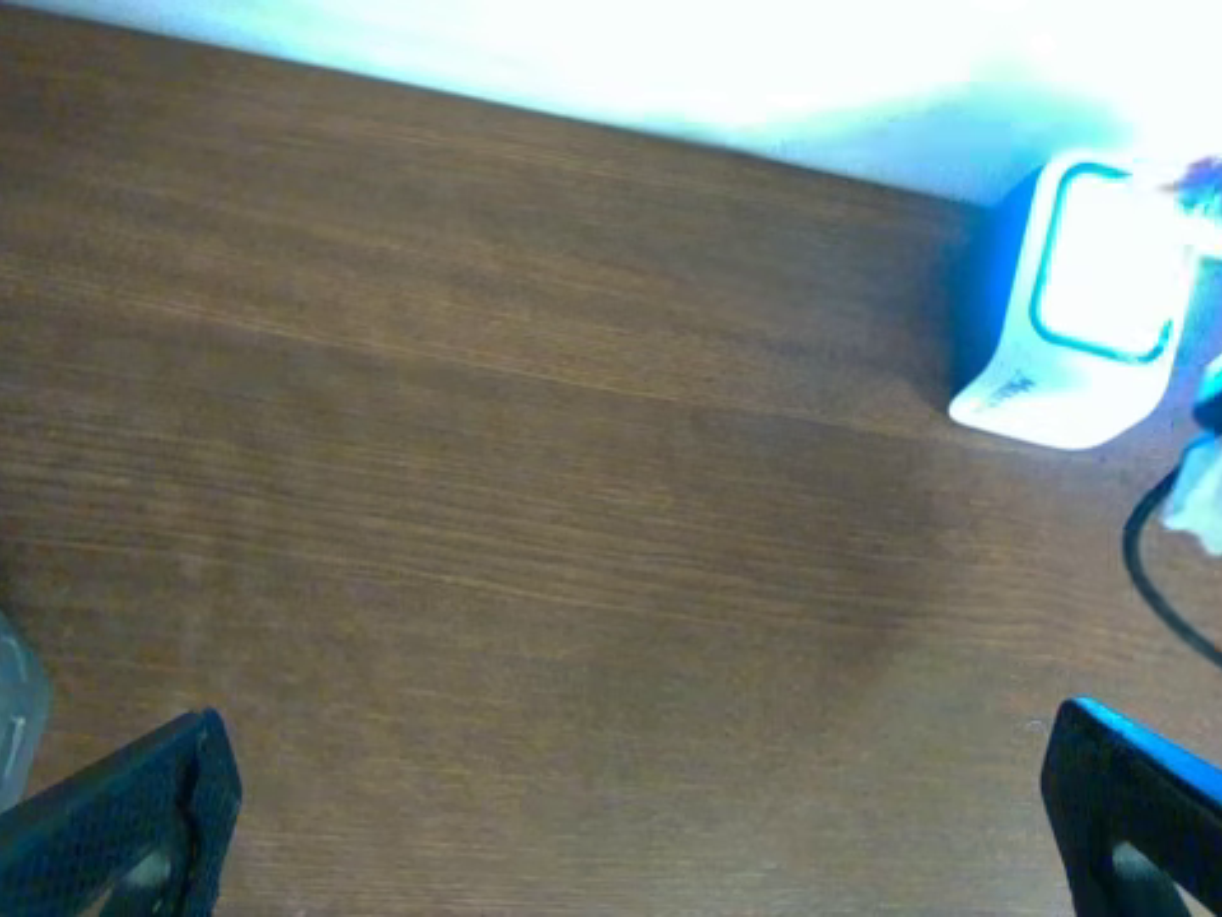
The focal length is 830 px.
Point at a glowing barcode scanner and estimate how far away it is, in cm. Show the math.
Location: (1070, 309)
Endpoints: (1038, 441), (1109, 165)
Size in pixels = √((1109 - 1038)² + (441 - 165)²) = 285 px
Physical size ≈ 13.7 cm
Depth = focal length · physical size / size in pixels = 830 · 13.7 / 285 = 39.9 cm
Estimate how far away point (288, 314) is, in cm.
38.4
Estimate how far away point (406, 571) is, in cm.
36.4
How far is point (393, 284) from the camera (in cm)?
39.8
